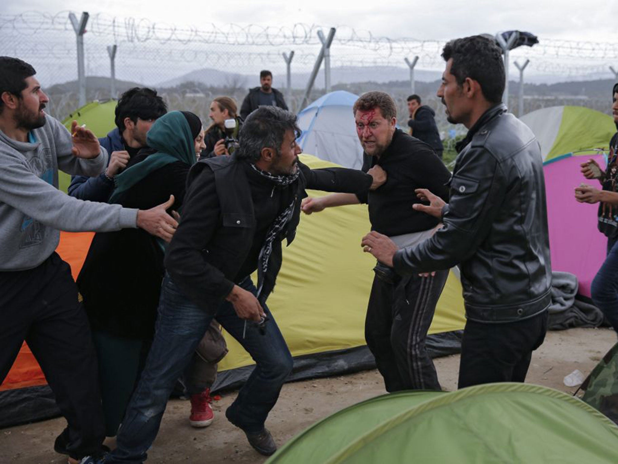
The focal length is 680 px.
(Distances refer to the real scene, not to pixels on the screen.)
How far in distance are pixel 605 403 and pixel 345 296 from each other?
1.84m

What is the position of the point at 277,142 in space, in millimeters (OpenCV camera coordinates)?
(-127, -364, 2783)

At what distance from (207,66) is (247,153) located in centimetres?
987

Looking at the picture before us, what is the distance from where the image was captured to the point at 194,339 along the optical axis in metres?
2.95

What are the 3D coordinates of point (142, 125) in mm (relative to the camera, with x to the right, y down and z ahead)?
(-803, -514, 3301)

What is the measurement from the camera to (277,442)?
3543mm

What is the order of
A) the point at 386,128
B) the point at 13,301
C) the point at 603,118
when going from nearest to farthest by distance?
the point at 13,301 < the point at 386,128 < the point at 603,118

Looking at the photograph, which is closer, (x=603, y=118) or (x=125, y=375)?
(x=125, y=375)

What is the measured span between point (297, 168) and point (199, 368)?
50.6 inches

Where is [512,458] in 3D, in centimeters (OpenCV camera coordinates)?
(51, 57, 172)

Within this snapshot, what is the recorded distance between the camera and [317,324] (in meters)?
4.43

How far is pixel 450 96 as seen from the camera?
244 cm

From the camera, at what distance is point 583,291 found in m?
5.65

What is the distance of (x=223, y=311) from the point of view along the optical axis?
3154 millimetres

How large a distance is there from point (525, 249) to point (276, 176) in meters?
1.03

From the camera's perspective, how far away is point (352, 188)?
3234 mm

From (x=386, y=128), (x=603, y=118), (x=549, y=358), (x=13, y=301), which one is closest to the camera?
(x=13, y=301)

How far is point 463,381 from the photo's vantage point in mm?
2494

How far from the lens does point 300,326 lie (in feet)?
14.4

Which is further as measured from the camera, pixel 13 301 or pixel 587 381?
pixel 587 381

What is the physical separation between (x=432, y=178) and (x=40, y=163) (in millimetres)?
1731

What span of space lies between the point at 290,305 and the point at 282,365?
1268 mm
